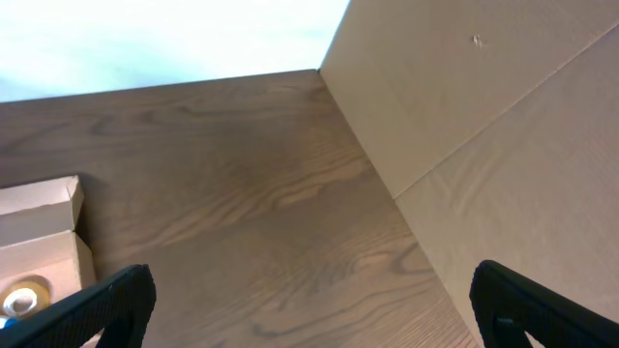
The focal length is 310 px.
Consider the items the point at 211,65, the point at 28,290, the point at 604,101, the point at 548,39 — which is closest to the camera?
the point at 604,101

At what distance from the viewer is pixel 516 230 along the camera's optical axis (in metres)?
0.50

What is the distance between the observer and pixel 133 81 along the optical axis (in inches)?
25.91

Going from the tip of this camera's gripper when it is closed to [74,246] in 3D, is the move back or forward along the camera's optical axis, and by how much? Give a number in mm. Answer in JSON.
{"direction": "forward", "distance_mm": 316}

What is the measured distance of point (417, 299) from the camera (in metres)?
0.64

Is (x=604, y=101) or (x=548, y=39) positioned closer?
(x=604, y=101)

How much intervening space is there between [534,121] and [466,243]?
0.845ft

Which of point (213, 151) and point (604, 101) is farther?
point (213, 151)

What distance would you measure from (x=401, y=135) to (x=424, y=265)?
0.29 meters

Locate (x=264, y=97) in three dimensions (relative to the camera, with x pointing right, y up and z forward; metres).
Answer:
(-0.104, 0.187, 0.777)

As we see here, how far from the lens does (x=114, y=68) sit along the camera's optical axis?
610mm

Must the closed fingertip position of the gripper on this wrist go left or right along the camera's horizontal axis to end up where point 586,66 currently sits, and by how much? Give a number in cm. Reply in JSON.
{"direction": "right", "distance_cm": 34.0}

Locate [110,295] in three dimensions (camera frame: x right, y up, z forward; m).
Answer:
(-0.046, -0.029, 0.074)

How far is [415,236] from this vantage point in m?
0.71

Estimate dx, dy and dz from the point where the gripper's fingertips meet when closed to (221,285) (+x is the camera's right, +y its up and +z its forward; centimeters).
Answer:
(-14.5, -15.9, 44.2)

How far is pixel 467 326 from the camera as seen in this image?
2.124 ft

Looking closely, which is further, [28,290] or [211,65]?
[211,65]

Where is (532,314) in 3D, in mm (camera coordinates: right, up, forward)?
(52, -33, 71)

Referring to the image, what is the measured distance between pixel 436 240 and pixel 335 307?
0.846 feet

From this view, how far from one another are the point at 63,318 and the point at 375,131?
0.72m

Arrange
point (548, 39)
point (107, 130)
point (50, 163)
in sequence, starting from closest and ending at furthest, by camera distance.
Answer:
1. point (548, 39)
2. point (50, 163)
3. point (107, 130)

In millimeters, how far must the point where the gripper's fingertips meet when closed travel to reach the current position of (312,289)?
522

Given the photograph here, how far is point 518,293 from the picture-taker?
0.249 ft

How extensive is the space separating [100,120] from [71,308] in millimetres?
667

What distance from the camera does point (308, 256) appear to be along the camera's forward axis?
61.3 centimetres

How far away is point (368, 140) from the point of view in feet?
2.54

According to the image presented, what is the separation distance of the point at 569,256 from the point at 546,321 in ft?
1.66
